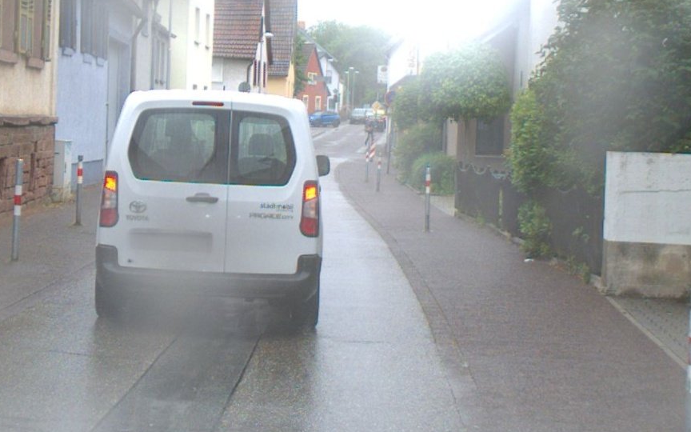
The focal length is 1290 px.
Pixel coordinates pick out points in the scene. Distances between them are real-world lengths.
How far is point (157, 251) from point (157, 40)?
3258 centimetres

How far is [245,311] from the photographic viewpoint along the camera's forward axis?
9.61 m

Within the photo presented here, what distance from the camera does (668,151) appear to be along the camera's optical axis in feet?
42.4

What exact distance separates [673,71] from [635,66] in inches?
14.6

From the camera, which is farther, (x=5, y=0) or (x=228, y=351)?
(x=5, y=0)

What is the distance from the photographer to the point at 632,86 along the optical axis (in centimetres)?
1289

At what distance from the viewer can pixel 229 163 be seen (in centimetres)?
957

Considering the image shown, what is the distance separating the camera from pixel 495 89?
110 feet

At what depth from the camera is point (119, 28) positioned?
3296cm

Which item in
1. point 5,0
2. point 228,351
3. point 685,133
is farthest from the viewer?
point 5,0

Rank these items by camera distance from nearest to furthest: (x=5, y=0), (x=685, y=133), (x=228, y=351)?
1. (x=228, y=351)
2. (x=685, y=133)
3. (x=5, y=0)

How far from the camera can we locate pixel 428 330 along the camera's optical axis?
408 inches

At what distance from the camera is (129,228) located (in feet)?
31.1

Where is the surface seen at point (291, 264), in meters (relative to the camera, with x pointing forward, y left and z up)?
(9.61, 0.41, -0.34)

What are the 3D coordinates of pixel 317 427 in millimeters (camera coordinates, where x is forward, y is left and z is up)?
(9578, 207, -1472)

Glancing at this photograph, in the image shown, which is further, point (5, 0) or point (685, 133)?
point (5, 0)

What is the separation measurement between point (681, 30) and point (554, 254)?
3.72 metres

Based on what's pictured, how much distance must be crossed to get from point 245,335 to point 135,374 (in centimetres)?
86

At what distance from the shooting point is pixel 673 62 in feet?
42.1

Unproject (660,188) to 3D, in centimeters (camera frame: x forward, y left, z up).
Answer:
(1278, -306, 27)

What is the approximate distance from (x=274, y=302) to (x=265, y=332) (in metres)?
0.23

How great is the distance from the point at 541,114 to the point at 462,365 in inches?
294
